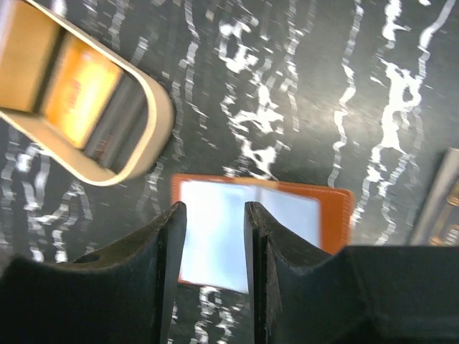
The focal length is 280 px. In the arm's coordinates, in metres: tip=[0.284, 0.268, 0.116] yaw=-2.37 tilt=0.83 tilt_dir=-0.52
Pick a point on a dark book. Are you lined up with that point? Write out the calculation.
Dark book: at (437, 226)
Where the gripper would land, going straight down: (248, 185)
Gap right in the image: about 0.142 m
Gap up in the image: about -0.025 m
Image right, in the arm's axes = (cos(yaw), sin(yaw)) = (cos(-2.37), sin(-2.37)) = (-0.717, -0.697)
Image up, in the arm's axes = (-sin(yaw), cos(yaw)) = (0.697, -0.717)
Move = gap right * image right + gap up * image up = 0.142 * (-0.717, -0.697) + (-0.025) * (0.697, -0.717) = (-0.119, -0.081) m
New position = tip + move = (0.284, 0.268) + (-0.119, -0.081) = (0.165, 0.187) m
Length of the move = sqrt((-0.119)^2 + (-0.081)^2) = 0.144 m
Lined up (within 0.02 m)? 0.144 >= 0.02, so no
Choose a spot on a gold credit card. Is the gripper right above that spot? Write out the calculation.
Gold credit card: at (84, 77)
Where the gripper would land, going straight down: (248, 185)
Gap right in the image: about -0.153 m
Gap up in the image: about 0.097 m
Image right, in the arm's axes = (cos(yaw), sin(yaw)) = (cos(-2.37), sin(-2.37)) = (-0.717, -0.697)
Image up, in the arm's axes = (-sin(yaw), cos(yaw)) = (0.697, -0.717)
Move = gap right * image right + gap up * image up = -0.153 * (-0.717, -0.697) + 0.097 * (0.697, -0.717) = (0.177, 0.037) m
New position = tip + move = (0.284, 0.268) + (0.177, 0.037) = (0.461, 0.305) m
Length of the move = sqrt(0.177^2 + 0.037^2) = 0.181 m
Lined up (within 0.02 m)? 0.181 >= 0.02, so no
